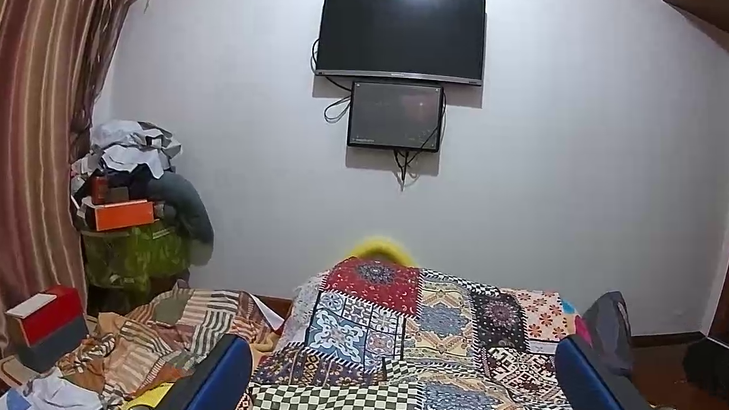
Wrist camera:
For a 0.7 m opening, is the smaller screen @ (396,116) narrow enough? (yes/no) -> yes
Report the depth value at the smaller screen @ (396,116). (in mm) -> ~1519 mm
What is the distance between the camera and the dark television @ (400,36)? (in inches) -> ~57.2 in
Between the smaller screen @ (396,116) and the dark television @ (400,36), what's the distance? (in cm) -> ~37.8 cm
